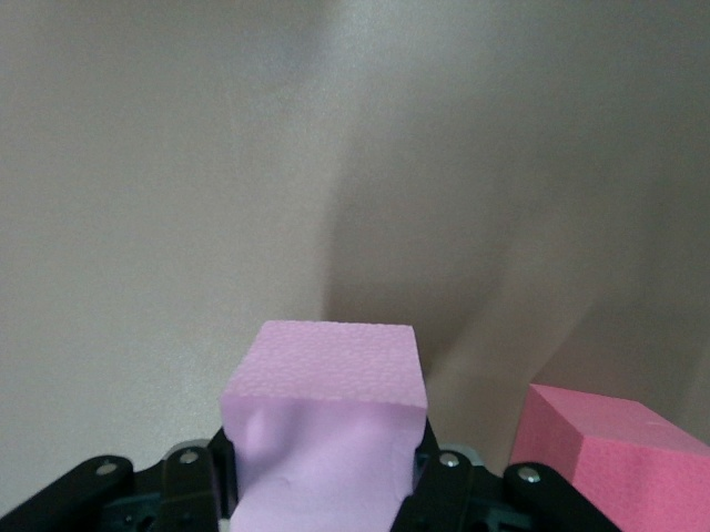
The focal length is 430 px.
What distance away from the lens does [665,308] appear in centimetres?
21.9

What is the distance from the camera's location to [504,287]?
0.219 metres

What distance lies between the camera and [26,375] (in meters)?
0.230

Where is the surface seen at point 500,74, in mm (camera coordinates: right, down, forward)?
(68, -94, 204)

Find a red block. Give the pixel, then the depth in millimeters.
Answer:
(609, 460), 167 millimeters

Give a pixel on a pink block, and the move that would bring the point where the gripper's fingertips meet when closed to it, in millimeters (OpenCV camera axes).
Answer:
(324, 427), offset (1, -17, -42)

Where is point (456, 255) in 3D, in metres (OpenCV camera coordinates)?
(0.049, -0.008, 0.217)

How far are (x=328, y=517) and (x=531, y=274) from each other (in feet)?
0.492

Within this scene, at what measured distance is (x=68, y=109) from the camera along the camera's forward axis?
209mm

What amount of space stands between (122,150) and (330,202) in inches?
4.17

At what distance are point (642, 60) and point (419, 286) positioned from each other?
0.151m

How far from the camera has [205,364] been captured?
0.228m

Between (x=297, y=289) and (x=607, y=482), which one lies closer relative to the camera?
(x=607, y=482)

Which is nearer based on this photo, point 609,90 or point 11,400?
point 609,90

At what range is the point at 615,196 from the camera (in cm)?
21.2

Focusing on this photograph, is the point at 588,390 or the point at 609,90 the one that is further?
the point at 588,390

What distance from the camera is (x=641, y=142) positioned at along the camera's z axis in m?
0.208

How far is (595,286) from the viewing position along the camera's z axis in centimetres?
21.8

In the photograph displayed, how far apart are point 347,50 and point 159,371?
0.624ft
